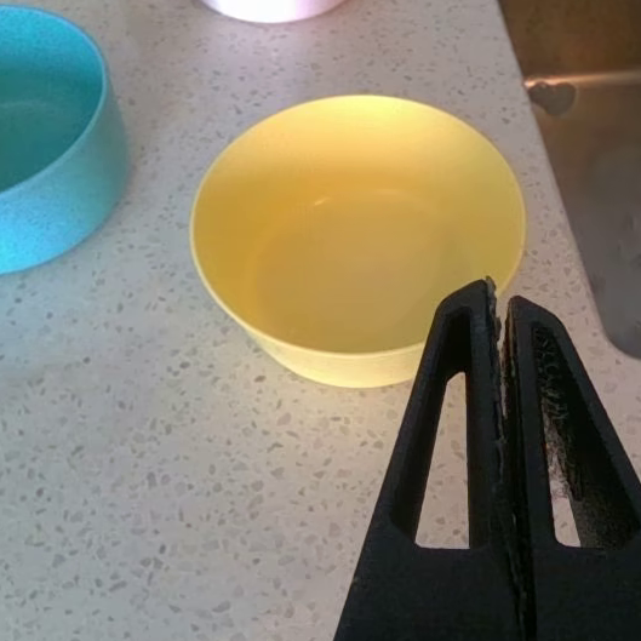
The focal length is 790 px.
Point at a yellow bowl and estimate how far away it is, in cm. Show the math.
Pixel: (359, 233)
Endpoints: (246, 332), (467, 123)
Span in the image = √((467 − 246)² + (332 − 123)²) = 304 px
True span ≈ 12.0 cm
Depth = focal length × true span / span in the image = 790 × 12.0 / 304 = 31.2 cm
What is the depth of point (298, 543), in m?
0.270
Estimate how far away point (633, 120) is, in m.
0.649
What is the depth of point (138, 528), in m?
0.273
